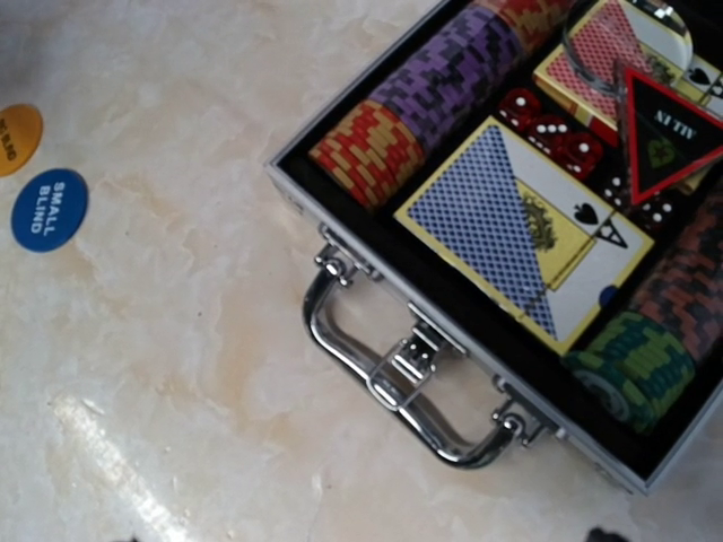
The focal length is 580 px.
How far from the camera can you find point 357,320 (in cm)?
25.4

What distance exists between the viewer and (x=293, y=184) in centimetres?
24.3

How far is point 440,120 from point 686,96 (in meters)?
0.113

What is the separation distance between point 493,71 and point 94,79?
231 millimetres

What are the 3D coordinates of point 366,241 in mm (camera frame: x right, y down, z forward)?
(4, -12, 230)

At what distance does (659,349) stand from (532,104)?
124mm

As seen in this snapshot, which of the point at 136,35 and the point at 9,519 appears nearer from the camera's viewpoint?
the point at 9,519

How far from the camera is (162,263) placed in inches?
10.87

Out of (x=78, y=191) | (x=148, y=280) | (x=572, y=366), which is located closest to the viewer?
(x=572, y=366)

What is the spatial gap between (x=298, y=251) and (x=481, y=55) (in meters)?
0.121

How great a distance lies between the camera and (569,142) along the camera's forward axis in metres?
0.248

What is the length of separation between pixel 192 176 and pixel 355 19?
125 millimetres

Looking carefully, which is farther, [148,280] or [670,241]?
[148,280]

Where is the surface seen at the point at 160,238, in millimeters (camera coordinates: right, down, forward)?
(-98, -16, 280)

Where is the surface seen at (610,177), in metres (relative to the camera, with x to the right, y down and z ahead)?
(0.111, -0.041, 0.238)

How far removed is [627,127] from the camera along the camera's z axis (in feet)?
0.735

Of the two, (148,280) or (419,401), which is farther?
(148,280)

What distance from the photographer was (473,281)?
228mm

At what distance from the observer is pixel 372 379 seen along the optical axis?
0.234 m

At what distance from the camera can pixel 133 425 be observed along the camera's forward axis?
25.4 centimetres

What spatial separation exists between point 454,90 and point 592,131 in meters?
0.071

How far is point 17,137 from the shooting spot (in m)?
0.314

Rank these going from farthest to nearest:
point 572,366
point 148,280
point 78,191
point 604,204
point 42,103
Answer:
point 42,103 > point 78,191 > point 148,280 > point 604,204 > point 572,366
